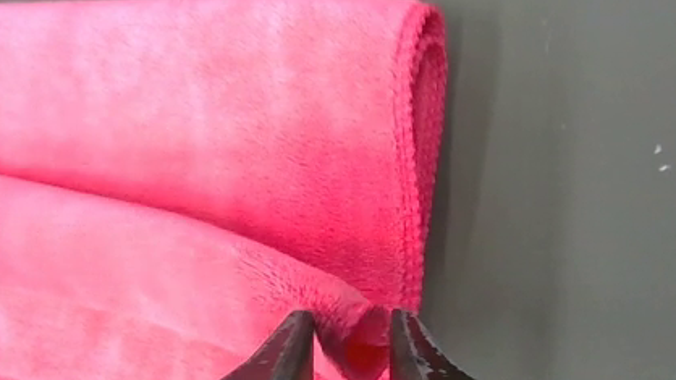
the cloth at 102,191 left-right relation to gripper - left
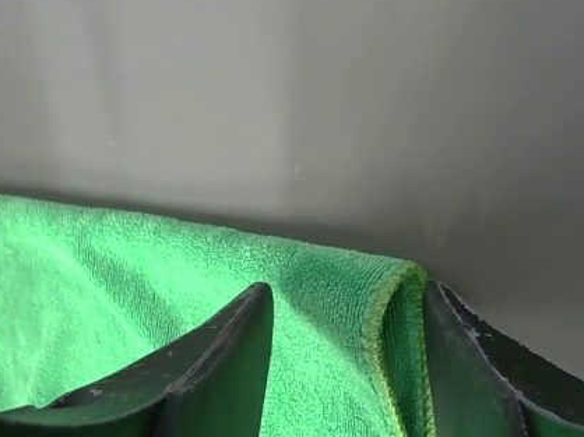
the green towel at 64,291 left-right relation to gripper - left
